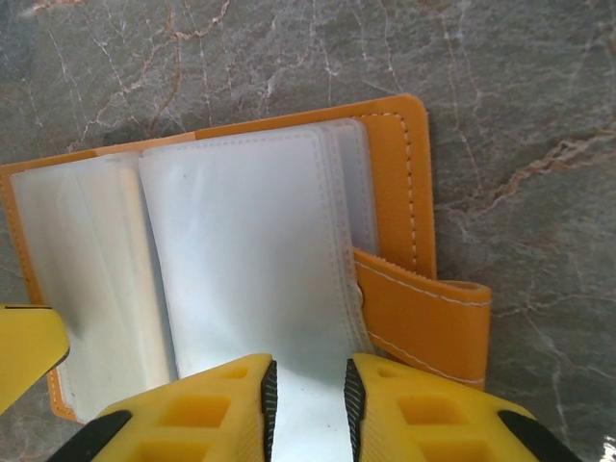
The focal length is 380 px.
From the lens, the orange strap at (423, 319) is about 7.7 centimeters away.
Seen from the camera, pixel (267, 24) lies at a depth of 9.4 centimeters.
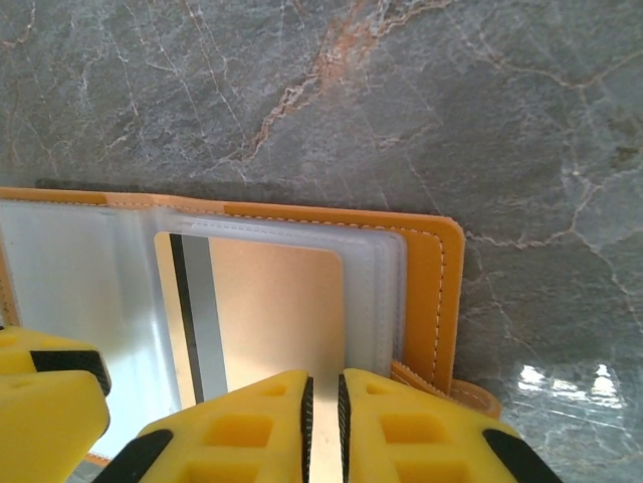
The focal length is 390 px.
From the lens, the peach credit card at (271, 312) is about 9.7 centimeters away.
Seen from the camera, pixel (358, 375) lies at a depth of 8.4 centimeters.
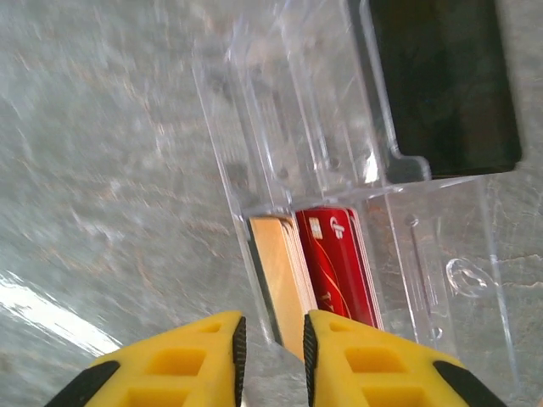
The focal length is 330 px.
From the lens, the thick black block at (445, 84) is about 12.2 centimeters away.
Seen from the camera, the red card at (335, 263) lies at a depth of 16.9 centimeters.
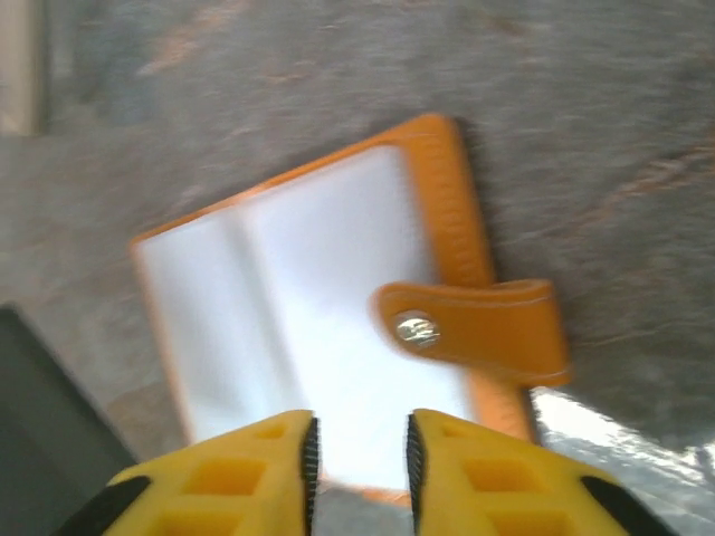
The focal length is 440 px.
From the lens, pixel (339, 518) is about 15.9 centimeters away.
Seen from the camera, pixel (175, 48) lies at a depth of 15.2 centimeters.
